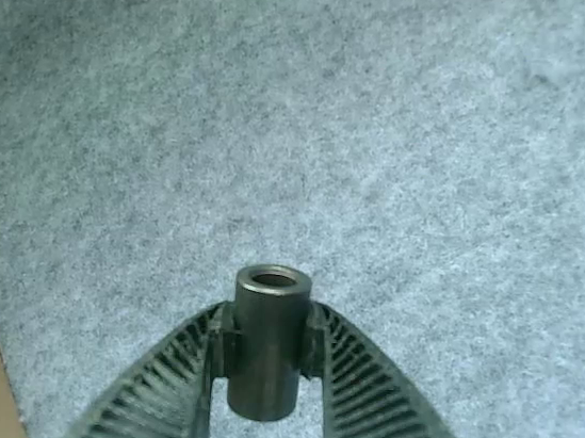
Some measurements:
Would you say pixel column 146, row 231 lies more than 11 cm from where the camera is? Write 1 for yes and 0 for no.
1
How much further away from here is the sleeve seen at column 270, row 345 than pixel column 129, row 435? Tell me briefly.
I'd say 3.5 cm.
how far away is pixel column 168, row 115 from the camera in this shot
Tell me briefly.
Around 24.1 cm.
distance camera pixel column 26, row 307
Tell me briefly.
23.2 cm.
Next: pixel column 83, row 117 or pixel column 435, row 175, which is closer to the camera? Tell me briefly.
Pixel column 435, row 175 sits closer.
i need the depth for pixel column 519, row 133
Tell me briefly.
Its depth is about 18.8 cm.
